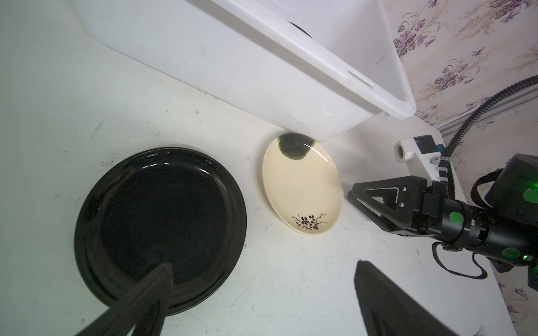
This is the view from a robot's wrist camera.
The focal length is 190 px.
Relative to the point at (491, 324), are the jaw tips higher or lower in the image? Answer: Higher.
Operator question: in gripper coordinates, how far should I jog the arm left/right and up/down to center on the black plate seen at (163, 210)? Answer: 10.5 cm left, 4.0 cm down.
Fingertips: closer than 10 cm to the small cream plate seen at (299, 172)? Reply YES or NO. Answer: NO.
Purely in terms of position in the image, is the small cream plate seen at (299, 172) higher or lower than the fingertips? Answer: Higher.
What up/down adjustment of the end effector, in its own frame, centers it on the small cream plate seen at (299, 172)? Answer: 5.8 cm down.
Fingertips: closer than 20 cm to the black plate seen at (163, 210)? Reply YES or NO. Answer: YES.
